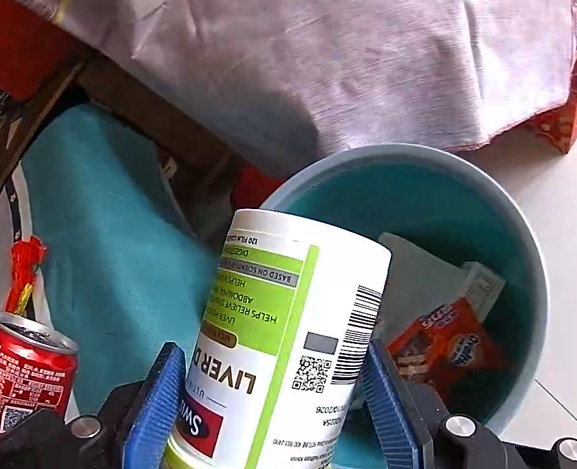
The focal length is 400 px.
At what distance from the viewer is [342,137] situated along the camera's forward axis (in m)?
0.303

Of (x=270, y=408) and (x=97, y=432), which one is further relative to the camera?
(x=270, y=408)

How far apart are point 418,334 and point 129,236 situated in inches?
10.28

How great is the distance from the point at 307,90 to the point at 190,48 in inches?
7.03

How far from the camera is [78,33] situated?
0.422 meters

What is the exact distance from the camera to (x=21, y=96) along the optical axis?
1.709 ft

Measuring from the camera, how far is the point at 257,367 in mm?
95

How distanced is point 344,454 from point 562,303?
49.6cm

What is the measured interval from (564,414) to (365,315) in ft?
1.979

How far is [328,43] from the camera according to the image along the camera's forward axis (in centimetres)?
29.8

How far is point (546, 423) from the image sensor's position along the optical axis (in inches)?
18.72

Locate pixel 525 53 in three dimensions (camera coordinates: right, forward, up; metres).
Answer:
(0.241, 0.325, 0.186)

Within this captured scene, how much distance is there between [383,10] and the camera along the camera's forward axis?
0.281m

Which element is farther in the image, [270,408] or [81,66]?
[81,66]

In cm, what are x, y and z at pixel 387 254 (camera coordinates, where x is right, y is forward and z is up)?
(2.8, 11.0, -0.5)

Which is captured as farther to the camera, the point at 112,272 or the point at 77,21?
the point at 77,21

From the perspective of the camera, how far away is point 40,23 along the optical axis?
0.472 meters

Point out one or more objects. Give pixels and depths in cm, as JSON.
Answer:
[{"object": "white pill bottle", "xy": [286, 365], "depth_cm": 9.5}, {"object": "orange snack packet", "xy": [449, 352], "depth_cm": 26.4}, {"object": "round teal bin", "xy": [534, 300], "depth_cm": 19.8}, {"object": "small white carton", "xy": [482, 284], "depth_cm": 28.9}]
